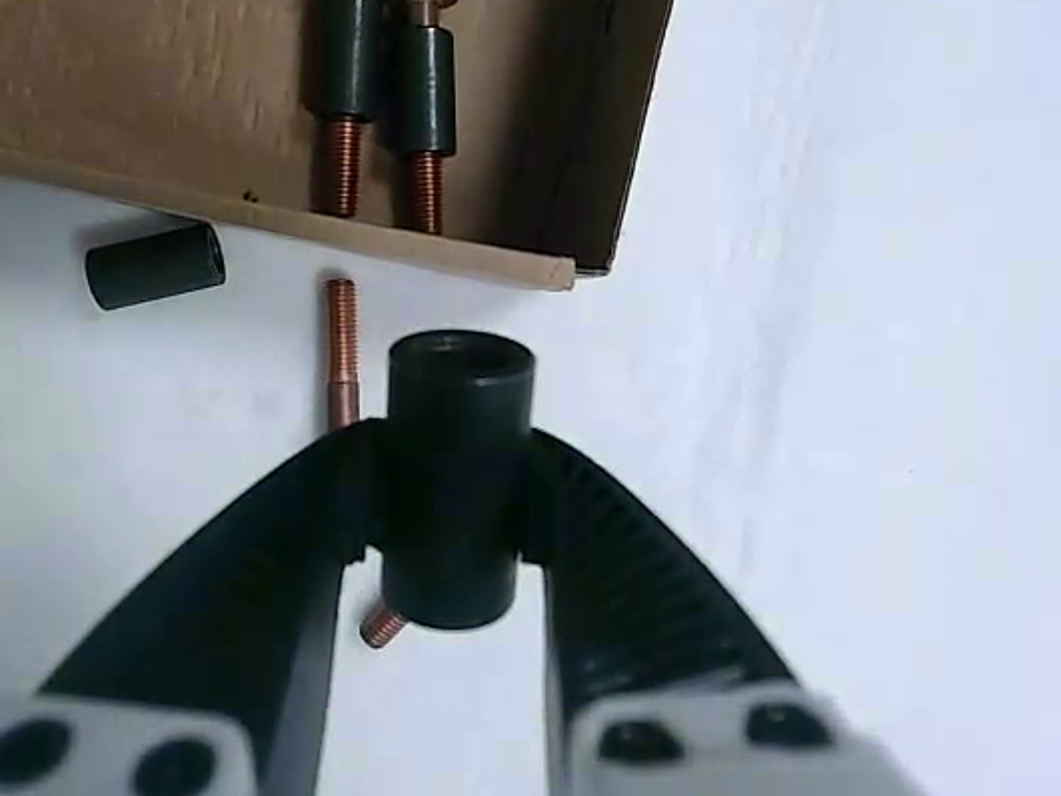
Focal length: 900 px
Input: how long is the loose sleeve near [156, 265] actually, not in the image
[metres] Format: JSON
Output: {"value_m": 0.036}
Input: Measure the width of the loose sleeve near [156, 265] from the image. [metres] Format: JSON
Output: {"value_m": 0.018}
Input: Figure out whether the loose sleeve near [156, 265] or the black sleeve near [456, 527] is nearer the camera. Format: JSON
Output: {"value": "black sleeve"}
